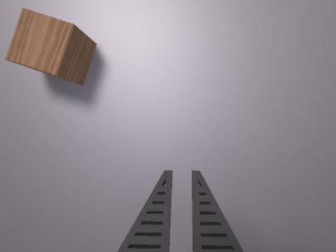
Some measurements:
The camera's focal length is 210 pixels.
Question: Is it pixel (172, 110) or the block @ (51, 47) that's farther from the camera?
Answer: Measured from the camera, the farther of pixel (172, 110) and the block @ (51, 47) is pixel (172, 110).

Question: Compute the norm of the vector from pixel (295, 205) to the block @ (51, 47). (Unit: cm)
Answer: Measured point to point, pixel (295, 205) and the block @ (51, 47) are 30.1 centimeters apart.

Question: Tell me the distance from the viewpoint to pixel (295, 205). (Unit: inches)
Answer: Looking through the camera, pixel (295, 205) is about 9.1 inches away.

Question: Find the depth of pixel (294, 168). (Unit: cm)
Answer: In camera coordinates, pixel (294, 168) has a depth of 22.9 centimeters.

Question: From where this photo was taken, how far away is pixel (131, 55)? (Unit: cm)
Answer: Pixel (131, 55) appears at a camera distance of 24.3 centimeters.

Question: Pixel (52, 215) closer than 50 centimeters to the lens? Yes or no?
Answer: Yes.

